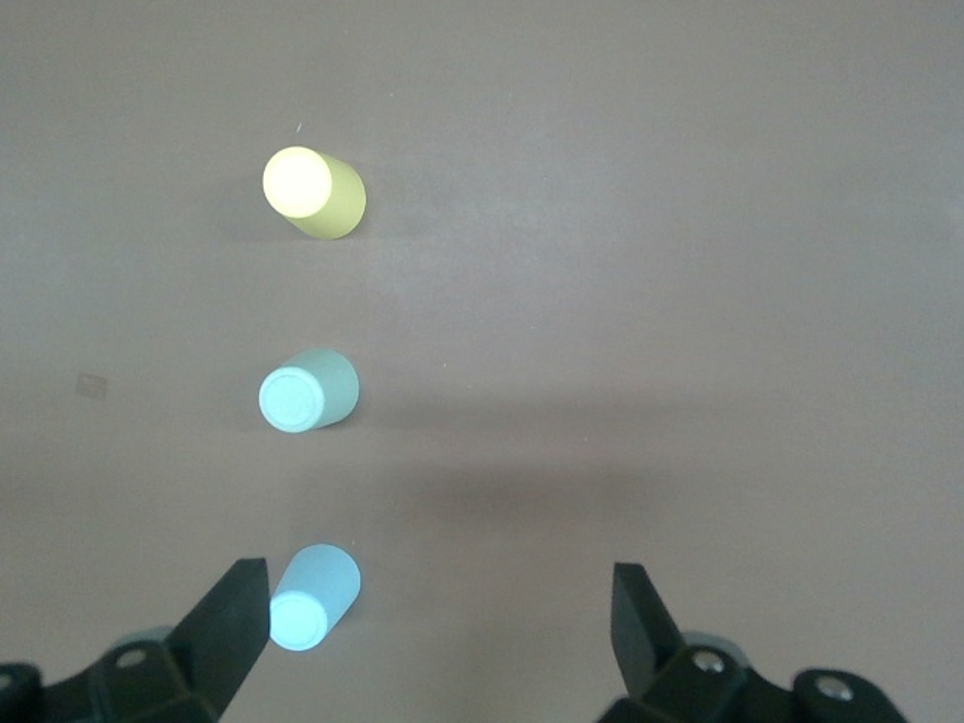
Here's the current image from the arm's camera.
1. What's the image-vertical offset of the yellow cup at x=312, y=187 from the gripper's line in the wrist camera? Round it.
Up 7 in
2. How much lateral travel brings the tool tip in line with the yellow cup at x=312, y=187? Round it.
Left 5 in
3. Does the TCP fall short of the yellow cup at x=312, y=187 after 20 in along its heading?
No
